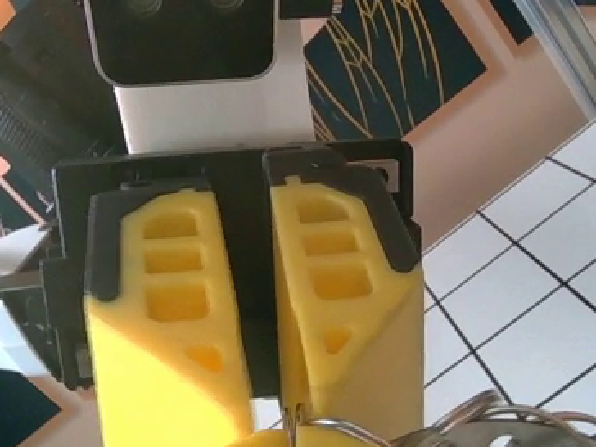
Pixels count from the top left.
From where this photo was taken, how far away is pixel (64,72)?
21.6cm

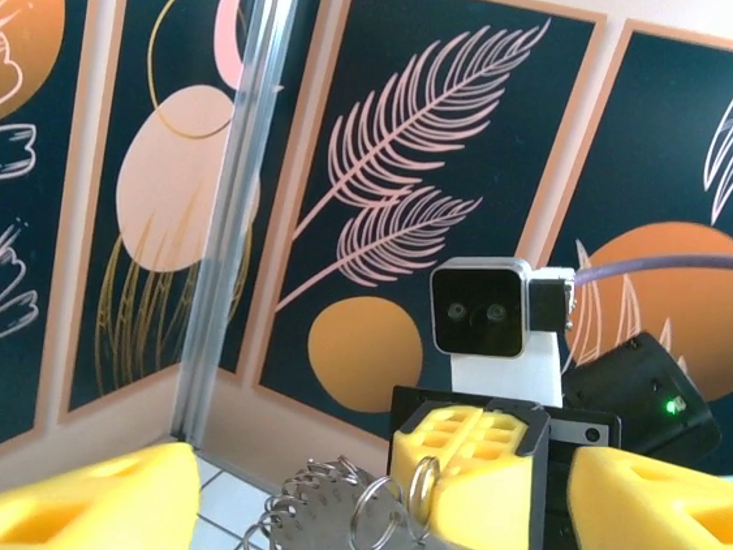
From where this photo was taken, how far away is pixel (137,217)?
62.3cm

